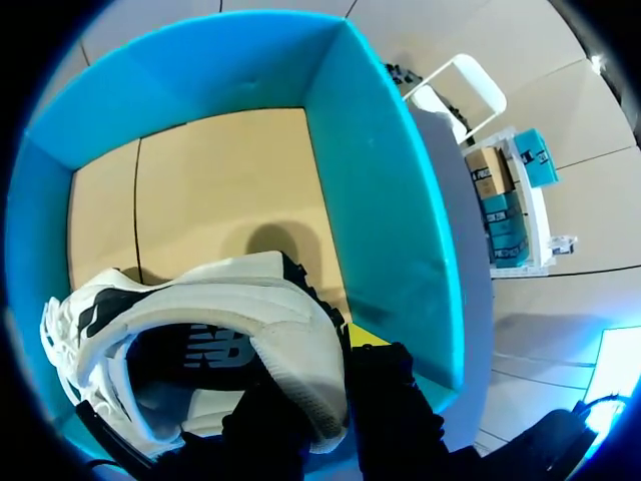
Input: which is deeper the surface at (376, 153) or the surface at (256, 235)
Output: surface at (256, 235)
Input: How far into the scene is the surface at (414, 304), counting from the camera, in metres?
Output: 0.123
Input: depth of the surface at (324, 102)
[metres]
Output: 0.171
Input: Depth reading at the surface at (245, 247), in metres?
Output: 0.186
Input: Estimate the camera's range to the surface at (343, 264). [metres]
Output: 0.211
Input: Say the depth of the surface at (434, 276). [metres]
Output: 0.104
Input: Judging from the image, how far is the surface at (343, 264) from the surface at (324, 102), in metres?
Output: 0.163
